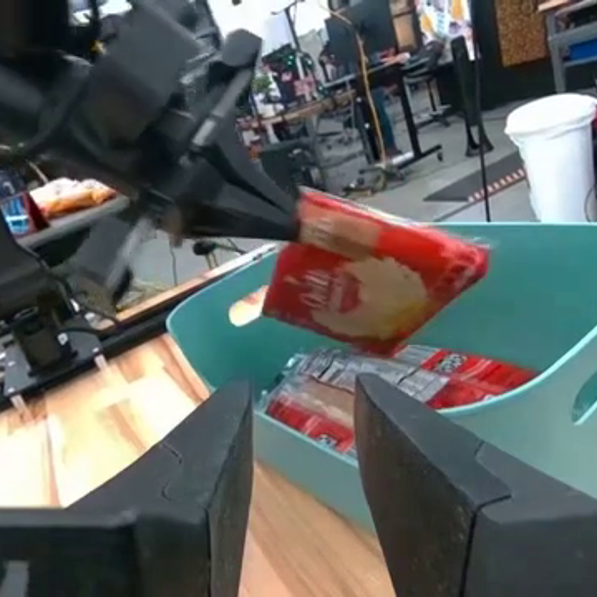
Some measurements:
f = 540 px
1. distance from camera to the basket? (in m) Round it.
Roughly 0.31 m.
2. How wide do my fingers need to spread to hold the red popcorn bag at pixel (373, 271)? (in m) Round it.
Roughly 0.09 m.
